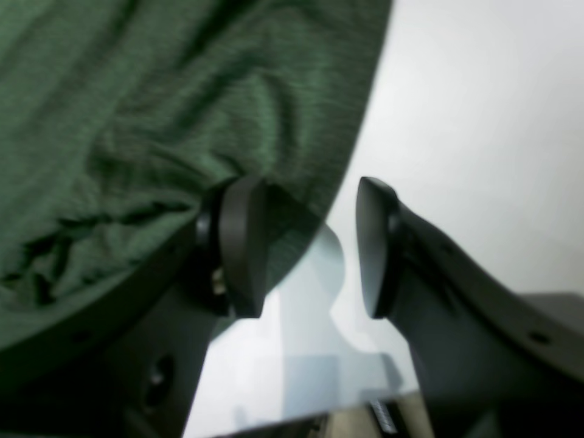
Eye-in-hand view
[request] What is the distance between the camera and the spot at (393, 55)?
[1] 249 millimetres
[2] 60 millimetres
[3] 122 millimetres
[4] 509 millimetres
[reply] [3]
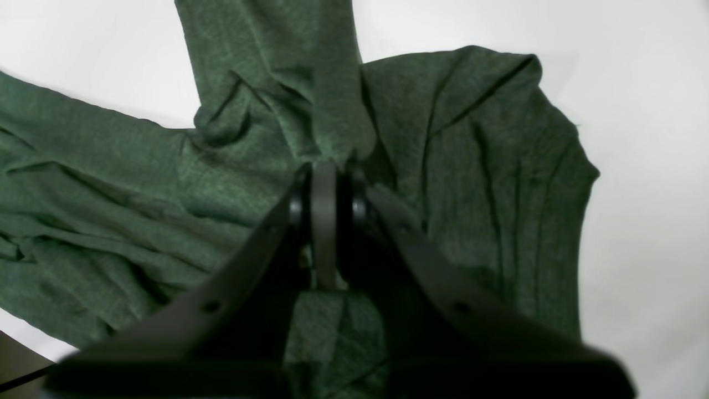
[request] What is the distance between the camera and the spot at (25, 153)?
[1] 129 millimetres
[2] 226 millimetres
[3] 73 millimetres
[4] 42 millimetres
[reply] [2]
